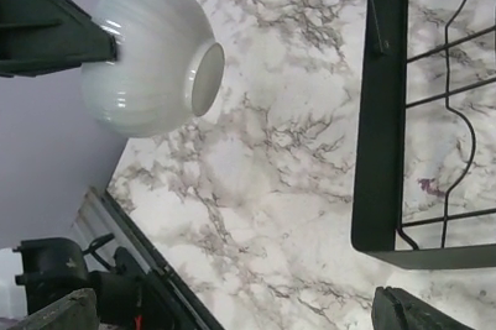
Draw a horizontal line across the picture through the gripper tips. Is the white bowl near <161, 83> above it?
yes
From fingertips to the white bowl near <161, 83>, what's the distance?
214 mm
